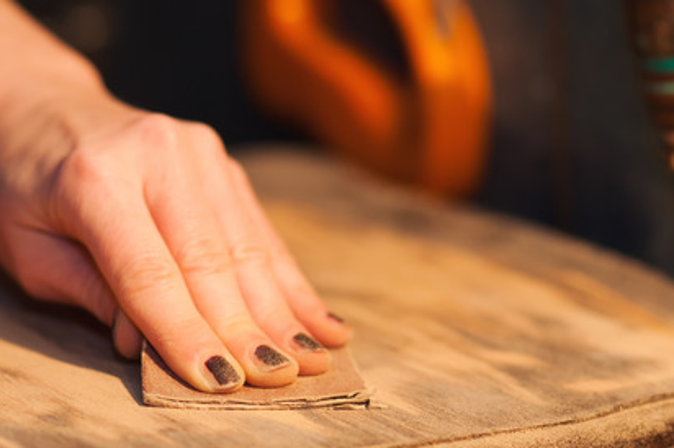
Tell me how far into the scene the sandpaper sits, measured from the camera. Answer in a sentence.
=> I'd say 590 mm.
